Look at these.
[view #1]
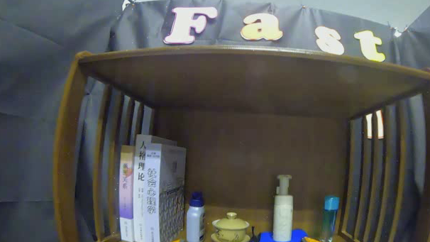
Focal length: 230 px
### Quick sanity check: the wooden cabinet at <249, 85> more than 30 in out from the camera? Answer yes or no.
no

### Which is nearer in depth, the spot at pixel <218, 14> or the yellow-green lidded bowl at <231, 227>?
the yellow-green lidded bowl at <231, 227>

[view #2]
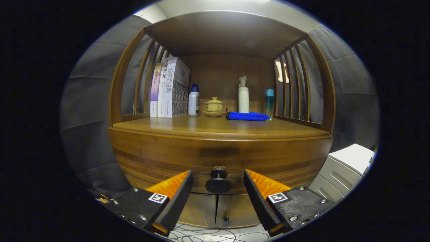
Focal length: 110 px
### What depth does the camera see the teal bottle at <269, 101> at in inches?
15.9 in

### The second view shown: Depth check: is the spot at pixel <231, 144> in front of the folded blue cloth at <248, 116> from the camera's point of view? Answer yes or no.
yes

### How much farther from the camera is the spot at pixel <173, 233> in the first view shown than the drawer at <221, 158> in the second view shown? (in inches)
12.0 in

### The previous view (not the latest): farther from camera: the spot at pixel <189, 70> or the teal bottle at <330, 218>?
the teal bottle at <330, 218>

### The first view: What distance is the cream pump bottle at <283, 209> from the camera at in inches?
18.0 in

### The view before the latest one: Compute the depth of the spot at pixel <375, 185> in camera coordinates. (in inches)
14.4 in

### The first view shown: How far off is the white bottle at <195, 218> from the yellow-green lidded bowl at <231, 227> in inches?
3.0 in

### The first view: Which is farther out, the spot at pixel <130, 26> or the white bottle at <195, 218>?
the spot at pixel <130, 26>

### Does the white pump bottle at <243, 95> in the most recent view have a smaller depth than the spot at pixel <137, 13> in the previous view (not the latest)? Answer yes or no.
yes

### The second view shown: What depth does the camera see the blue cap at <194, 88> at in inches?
14.9 in

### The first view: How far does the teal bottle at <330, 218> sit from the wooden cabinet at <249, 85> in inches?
14.7 in

